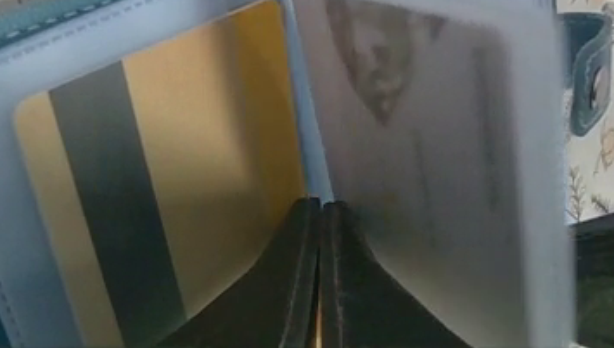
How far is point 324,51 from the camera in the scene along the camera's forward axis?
130mm

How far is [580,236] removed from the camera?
0.13 meters

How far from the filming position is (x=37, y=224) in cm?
11.4

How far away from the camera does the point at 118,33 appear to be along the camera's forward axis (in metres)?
0.12

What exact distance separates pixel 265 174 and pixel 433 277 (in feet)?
0.12

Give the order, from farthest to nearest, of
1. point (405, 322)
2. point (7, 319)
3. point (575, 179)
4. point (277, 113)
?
point (575, 179), point (277, 113), point (7, 319), point (405, 322)

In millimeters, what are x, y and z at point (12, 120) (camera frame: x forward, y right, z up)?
(107, -42, 8)

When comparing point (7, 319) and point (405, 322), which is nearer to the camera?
point (405, 322)

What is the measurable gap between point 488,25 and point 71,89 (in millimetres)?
62

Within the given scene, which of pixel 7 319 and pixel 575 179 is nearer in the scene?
pixel 7 319

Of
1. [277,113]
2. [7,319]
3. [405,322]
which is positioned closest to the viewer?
[405,322]

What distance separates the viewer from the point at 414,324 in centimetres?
8.5

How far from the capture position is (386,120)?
0.12 metres

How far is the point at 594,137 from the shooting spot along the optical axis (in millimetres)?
247

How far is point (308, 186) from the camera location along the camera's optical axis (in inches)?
5.91

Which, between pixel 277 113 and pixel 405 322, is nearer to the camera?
pixel 405 322

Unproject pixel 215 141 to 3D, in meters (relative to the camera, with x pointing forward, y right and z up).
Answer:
(0.133, -0.016, 0.006)

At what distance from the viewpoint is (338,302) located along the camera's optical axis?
3.61 inches

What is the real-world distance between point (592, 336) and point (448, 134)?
0.176 ft

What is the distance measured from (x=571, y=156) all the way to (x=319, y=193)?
0.12m

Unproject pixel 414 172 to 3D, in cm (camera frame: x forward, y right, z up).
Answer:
(12.0, 1.8, 0.0)
